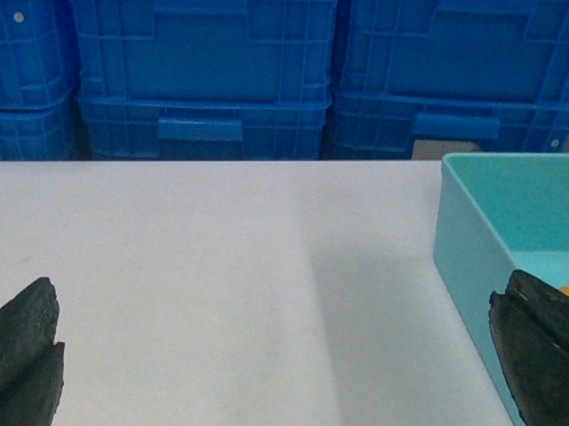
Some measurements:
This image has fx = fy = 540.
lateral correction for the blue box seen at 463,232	16.5 cm to the right
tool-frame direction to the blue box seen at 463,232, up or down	down
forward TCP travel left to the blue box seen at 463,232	25.1 cm
